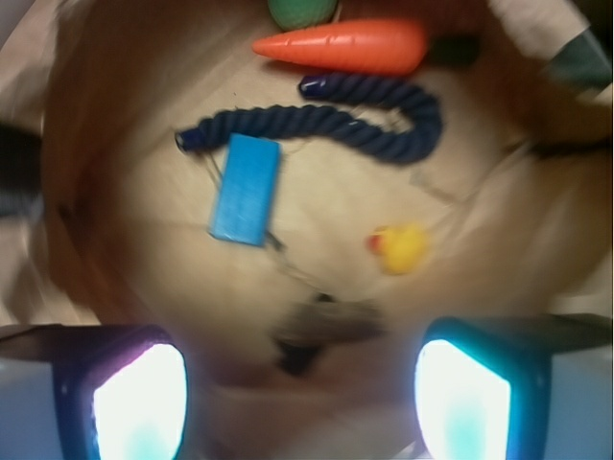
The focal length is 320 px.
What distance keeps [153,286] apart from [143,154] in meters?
0.08

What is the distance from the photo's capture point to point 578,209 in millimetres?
130

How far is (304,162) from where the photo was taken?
194mm

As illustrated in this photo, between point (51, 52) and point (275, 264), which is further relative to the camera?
point (275, 264)

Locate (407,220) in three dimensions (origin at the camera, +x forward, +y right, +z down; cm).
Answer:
(19.2, 7.0, -0.8)

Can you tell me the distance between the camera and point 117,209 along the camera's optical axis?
196 mm

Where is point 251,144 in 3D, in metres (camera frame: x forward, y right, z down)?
(0.181, -0.023, -0.052)

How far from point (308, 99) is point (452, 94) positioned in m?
0.09

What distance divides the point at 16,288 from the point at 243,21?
181mm

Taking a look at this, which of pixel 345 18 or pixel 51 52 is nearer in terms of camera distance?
pixel 51 52

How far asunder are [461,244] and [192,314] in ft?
0.55

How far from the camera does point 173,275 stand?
0.645 feet

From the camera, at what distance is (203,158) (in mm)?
194

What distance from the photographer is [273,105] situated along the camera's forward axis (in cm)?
18.4

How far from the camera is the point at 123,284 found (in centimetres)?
19.6

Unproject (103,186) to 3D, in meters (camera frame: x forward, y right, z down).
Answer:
(0.195, -0.119, -0.031)

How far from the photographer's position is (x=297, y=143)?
0.19 meters

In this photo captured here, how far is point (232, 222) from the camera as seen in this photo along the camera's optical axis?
178 millimetres

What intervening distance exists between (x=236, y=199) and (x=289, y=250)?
0.146 ft

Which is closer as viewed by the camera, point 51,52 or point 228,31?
point 51,52
